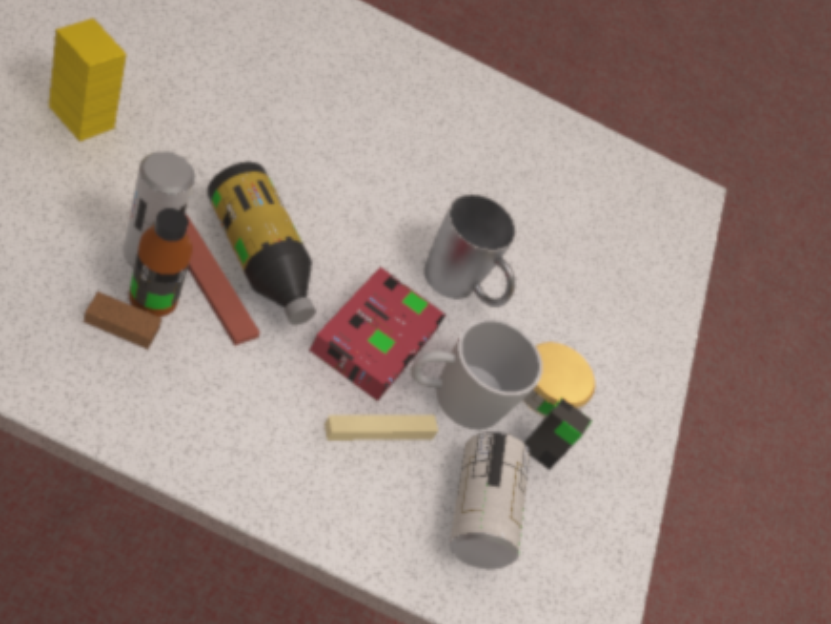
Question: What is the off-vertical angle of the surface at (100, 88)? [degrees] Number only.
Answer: 0

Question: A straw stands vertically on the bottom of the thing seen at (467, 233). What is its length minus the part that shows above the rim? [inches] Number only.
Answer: 4

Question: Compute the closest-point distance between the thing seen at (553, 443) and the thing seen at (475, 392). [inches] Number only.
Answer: 1

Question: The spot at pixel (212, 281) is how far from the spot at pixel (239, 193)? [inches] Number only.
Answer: 4

